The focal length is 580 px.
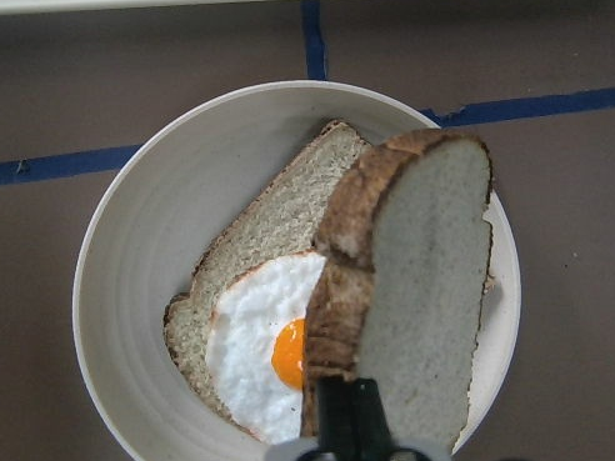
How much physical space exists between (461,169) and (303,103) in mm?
99

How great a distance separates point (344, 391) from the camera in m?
0.149

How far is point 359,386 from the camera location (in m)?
0.151

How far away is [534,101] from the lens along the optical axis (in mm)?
286

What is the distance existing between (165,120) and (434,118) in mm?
128

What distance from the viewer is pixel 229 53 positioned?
26.3 centimetres

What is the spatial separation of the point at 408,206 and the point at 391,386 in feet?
0.169

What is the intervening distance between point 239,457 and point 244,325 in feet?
0.224

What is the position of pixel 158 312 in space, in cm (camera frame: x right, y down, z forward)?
(-6.8, 3.8, 26.6)

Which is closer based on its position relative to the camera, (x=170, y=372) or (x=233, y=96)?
(x=233, y=96)

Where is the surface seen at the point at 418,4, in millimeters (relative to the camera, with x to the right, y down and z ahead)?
(52, -107, 272)

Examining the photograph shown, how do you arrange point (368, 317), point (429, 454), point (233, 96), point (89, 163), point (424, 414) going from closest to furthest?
point (429, 454), point (368, 317), point (424, 414), point (233, 96), point (89, 163)

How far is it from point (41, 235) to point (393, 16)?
19.1 cm

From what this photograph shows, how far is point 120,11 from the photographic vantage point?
0.832 ft

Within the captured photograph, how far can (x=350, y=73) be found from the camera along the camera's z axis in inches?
10.70

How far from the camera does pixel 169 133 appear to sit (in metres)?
0.236

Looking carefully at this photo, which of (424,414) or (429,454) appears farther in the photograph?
(424,414)

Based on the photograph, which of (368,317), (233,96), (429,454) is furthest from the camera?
(233,96)

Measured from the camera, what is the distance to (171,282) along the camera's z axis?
0.267 meters

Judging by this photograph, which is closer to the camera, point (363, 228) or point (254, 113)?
point (363, 228)

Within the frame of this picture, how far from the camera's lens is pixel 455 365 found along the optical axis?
191 mm

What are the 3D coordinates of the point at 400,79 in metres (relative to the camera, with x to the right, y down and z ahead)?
(0.044, -0.072, 0.275)

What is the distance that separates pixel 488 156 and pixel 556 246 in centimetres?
14.1
